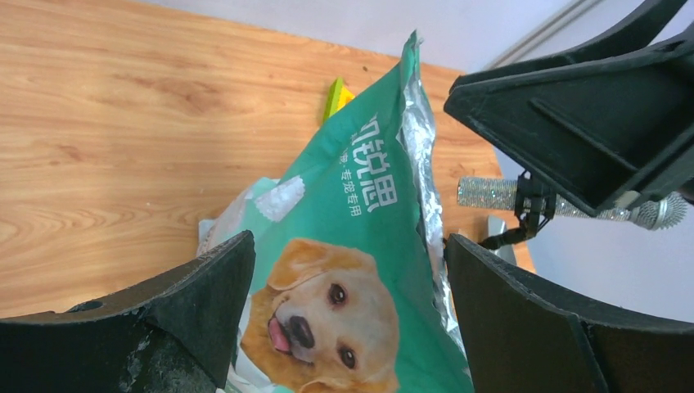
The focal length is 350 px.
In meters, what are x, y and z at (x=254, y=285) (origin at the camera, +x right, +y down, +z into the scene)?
(-0.067, 0.058, 0.240)

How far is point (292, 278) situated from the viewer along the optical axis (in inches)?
8.99

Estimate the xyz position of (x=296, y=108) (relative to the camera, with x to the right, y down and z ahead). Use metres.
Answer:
(-0.095, -0.152, 0.590)

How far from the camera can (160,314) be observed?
0.247 ft

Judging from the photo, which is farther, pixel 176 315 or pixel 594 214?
pixel 594 214

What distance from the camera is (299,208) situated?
23.1 cm

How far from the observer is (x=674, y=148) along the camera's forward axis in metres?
0.13

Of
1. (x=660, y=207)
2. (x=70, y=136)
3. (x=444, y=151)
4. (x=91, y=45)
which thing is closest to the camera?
(x=660, y=207)

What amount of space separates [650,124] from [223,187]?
0.45 metres

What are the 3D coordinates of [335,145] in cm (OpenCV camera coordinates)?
(-1.2, -3.6, 23.7)

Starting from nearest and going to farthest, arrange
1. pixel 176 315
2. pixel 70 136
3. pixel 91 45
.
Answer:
pixel 176 315 < pixel 70 136 < pixel 91 45

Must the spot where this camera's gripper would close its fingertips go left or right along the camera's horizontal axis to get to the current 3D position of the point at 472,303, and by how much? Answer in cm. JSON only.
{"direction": "right", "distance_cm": 4.1}

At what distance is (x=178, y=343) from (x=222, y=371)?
3.6 centimetres

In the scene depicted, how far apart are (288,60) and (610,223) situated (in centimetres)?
70.7

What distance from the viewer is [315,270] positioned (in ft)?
0.74

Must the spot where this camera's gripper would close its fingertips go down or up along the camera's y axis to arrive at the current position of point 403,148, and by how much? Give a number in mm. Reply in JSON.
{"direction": "up", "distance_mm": 44}

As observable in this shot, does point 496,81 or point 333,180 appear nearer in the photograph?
point 496,81

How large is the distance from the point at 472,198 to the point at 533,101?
0.31 m

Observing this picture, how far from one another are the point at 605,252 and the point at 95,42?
3.123 ft

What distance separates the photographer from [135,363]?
67mm

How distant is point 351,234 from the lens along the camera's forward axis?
0.22 metres

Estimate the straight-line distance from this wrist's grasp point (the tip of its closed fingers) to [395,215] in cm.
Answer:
5.9

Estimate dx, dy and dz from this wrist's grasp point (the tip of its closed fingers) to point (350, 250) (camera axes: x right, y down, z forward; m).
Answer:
(0.000, 0.013, 0.068)

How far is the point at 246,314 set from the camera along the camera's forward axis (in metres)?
0.25

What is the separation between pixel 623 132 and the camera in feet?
0.47

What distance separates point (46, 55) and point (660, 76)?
1.900ft

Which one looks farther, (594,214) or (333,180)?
(333,180)
